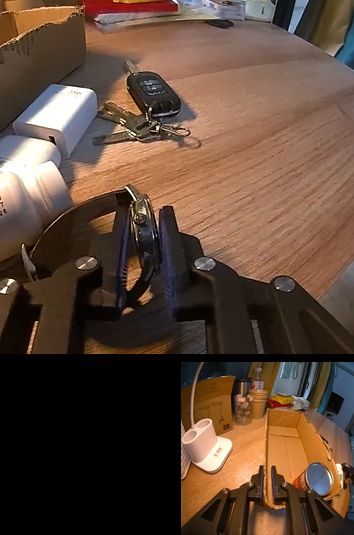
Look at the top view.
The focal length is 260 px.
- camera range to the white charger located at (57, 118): 16.3 centimetres
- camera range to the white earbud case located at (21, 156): 14.4 centimetres
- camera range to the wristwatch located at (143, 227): 11.1 centimetres
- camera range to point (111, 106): 21.8 centimetres
